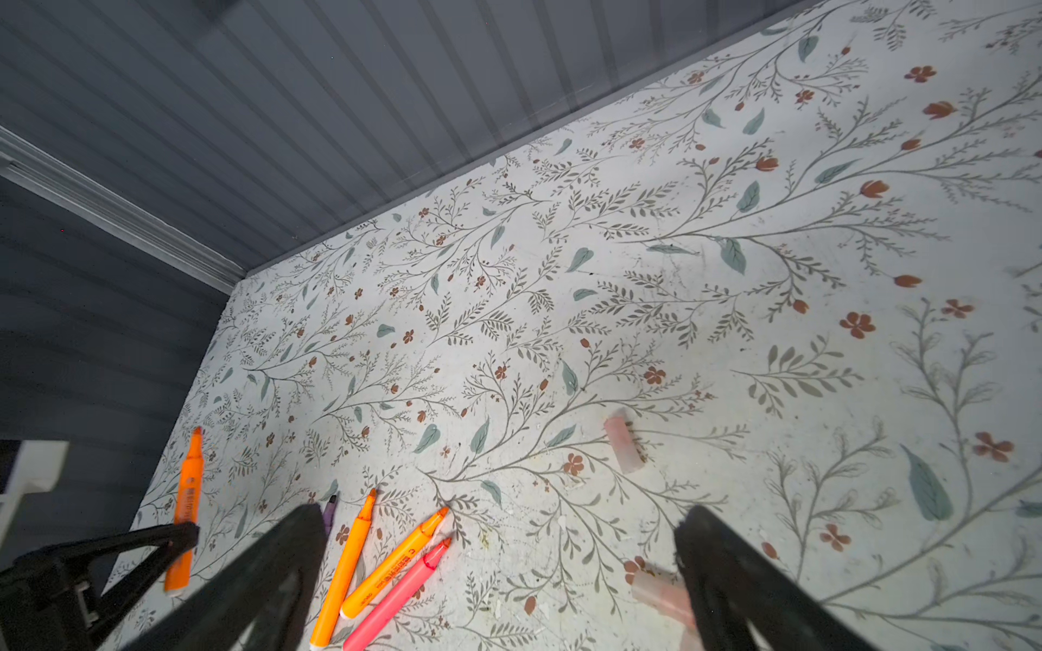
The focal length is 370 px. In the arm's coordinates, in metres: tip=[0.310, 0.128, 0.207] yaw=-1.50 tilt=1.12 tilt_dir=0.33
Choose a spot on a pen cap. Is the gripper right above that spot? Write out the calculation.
Pen cap: at (667, 598)
Spot straight below the gripper: (638, 556)
Offset right in the picture ≈ 0.014 m
Offset up in the picture ≈ -0.020 m
Picture right, in the arm's axes = (cos(yaw), sin(yaw)) = (cos(-1.50), sin(-1.50)) = (0.071, -0.997)
Picture up, in the arm's axes = (-sin(yaw), cos(yaw)) = (0.997, 0.071)
Move = offset right × picture right + offset up × picture up = 0.014 × (0.071, -0.997) + (-0.020) × (0.997, 0.071) = (-0.019, -0.015) m
Target = tip + move = (0.310, 0.128) + (-0.019, -0.015) = (0.291, 0.113) m
Distance to move = √((-0.019)² + (-0.015)²) = 0.024 m
Lined up (within 0.02 m)? 0.024 ≥ 0.02, so no
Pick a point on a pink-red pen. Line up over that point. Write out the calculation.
Pink-red pen: at (421, 573)
Spot straight below the gripper: (638, 556)
Offset right in the picture ≈ -0.169 m
Offset up in the picture ≈ -0.006 m
Picture right, in the arm's axes = (cos(yaw), sin(yaw)) = (cos(-1.50), sin(-1.50)) = (0.071, -0.997)
Picture up, in the arm's axes = (-sin(yaw), cos(yaw)) = (0.997, 0.071)
Move = offset right × picture right + offset up × picture up = -0.169 × (0.071, -0.997) + (-0.006) × (0.997, 0.071) = (-0.018, 0.168) m
Target = tip + move = (0.310, 0.128) + (-0.018, 0.168) = (0.292, 0.296) m
Distance to move = √((-0.018)² + 0.168²) = 0.169 m
Lined up to begin with (within 0.02 m)? 0.169 ≥ 0.02, so no
